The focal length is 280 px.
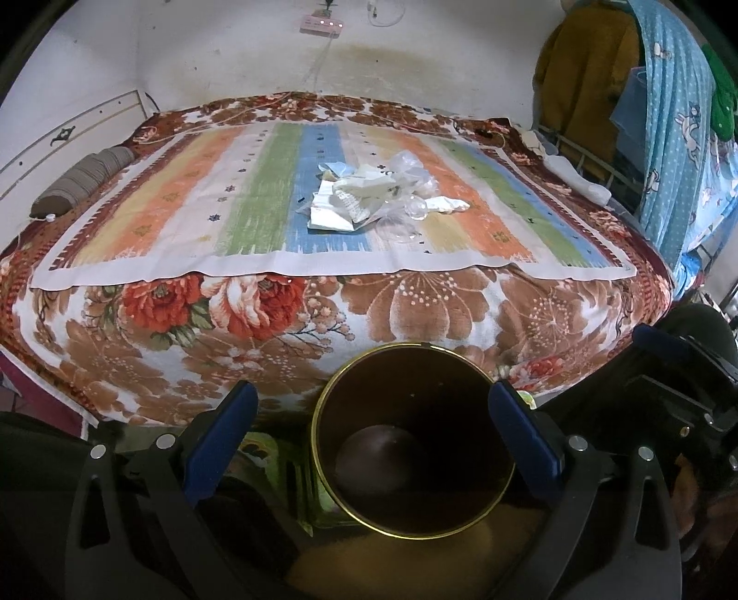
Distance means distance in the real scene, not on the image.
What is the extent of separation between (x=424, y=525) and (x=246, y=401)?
0.898 ft

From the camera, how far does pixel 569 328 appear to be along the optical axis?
415mm

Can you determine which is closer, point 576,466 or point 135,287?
point 576,466

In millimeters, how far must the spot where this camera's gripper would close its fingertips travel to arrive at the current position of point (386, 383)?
297

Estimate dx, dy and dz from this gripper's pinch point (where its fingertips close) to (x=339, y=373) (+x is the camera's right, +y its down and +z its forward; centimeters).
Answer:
(-3.9, 4.4, 18.9)

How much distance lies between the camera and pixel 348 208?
38.9 centimetres

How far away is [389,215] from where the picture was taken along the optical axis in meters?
0.466

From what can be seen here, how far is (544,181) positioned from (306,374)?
115.6 cm

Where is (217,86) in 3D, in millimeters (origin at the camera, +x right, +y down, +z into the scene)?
(-753, -1054, 898)

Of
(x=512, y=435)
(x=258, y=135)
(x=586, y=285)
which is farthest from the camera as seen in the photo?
(x=258, y=135)

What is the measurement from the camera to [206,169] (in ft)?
1.793

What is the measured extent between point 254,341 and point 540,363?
1.623ft

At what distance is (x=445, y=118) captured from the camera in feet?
3.607

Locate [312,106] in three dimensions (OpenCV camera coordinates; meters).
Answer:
(-0.270, -0.881, 1.013)

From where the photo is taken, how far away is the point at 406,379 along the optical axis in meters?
0.415

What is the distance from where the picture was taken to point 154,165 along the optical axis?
0.569 metres

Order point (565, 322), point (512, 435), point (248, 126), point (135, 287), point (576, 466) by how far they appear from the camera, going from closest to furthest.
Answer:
point (576, 466) < point (512, 435) < point (135, 287) < point (565, 322) < point (248, 126)

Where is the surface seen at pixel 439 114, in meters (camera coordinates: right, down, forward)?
(0.321, -0.928, 1.126)

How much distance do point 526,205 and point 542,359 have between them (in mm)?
437

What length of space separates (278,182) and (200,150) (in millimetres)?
420

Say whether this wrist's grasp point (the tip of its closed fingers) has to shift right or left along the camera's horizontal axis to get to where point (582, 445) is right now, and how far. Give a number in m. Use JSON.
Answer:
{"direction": "right", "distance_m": 0.065}

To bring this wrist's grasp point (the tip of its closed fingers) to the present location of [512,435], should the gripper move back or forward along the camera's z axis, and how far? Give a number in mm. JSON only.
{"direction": "back", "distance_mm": 44}

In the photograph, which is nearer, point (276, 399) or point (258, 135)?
point (276, 399)

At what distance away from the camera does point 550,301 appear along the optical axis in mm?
408

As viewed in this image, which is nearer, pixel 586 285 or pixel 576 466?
pixel 576 466

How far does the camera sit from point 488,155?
96.7cm

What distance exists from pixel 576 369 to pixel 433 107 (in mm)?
1316
